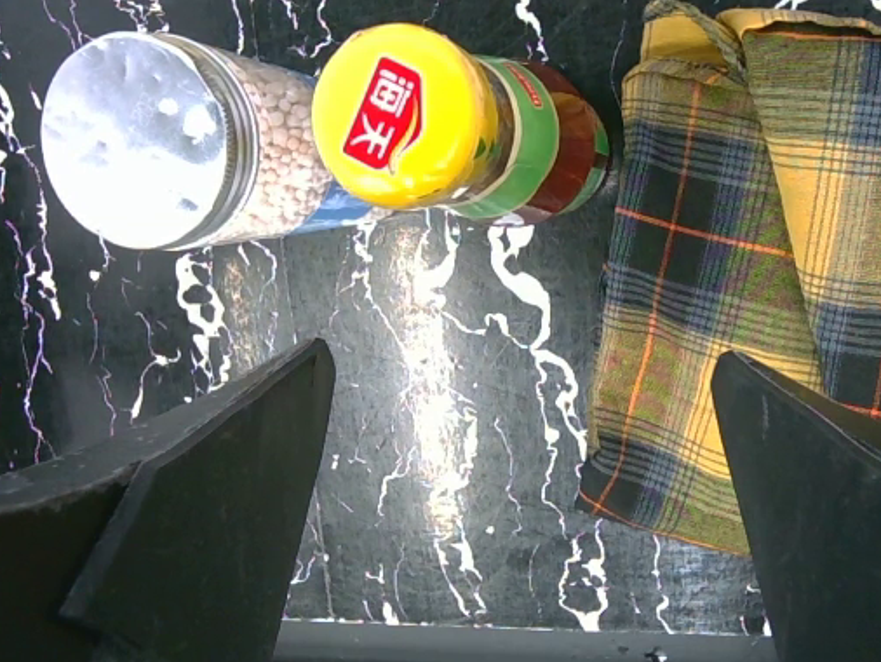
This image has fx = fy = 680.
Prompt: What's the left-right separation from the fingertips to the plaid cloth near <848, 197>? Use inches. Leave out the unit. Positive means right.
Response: 4.6

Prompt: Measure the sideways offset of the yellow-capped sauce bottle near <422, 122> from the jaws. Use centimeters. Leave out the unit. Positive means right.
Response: -1.6

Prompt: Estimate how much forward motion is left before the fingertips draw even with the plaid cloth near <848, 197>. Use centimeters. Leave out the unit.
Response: 9.3

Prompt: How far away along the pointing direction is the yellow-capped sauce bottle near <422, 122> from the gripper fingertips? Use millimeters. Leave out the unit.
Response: 16

